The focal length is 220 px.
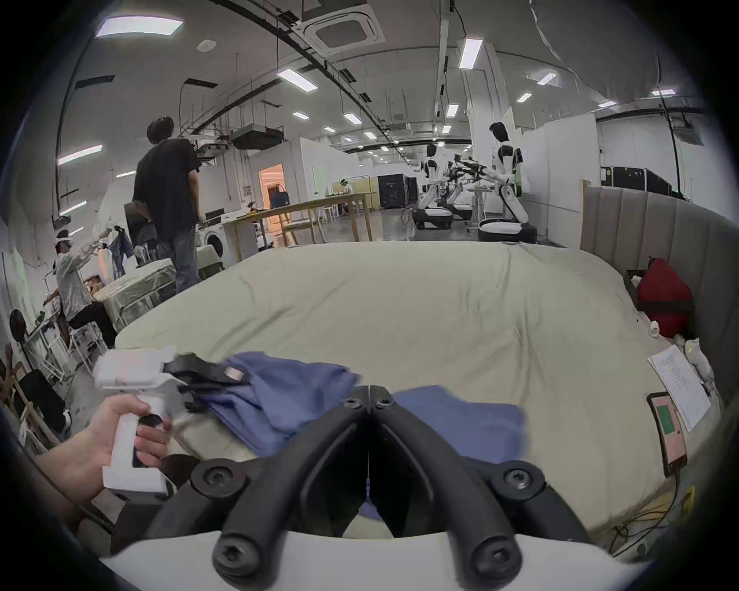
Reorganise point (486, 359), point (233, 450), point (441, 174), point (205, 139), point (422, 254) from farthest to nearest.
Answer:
point (205, 139)
point (441, 174)
point (422, 254)
point (486, 359)
point (233, 450)

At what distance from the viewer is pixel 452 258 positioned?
0.796 meters

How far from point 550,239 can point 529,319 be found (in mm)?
3141

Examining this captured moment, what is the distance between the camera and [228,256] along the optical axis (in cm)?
245.3

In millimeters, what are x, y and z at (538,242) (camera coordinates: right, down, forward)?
(2409, -756, 2461)

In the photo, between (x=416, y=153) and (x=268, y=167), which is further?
(x=416, y=153)

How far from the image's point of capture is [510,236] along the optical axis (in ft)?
6.637

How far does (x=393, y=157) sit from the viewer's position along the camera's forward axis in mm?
7200

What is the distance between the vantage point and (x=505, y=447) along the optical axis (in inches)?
6.78

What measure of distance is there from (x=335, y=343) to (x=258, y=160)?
8.715 meters

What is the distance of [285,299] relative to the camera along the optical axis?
0.611 meters

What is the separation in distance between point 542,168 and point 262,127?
23.493 feet

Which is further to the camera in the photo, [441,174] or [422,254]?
[441,174]

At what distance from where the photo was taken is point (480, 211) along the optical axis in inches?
147.50

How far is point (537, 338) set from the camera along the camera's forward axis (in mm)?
333

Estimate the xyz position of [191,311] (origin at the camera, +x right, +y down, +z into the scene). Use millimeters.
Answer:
(-647, 58, 621)

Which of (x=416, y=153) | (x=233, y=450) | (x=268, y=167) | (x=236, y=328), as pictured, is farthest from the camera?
(x=416, y=153)

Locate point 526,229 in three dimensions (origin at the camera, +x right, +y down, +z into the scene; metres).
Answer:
(1.742, -0.742, 1.954)

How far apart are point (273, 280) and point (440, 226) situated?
3453mm

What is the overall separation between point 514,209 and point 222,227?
3.511 meters

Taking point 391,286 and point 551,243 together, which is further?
point 551,243

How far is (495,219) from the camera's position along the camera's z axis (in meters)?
2.275

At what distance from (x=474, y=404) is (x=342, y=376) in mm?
190
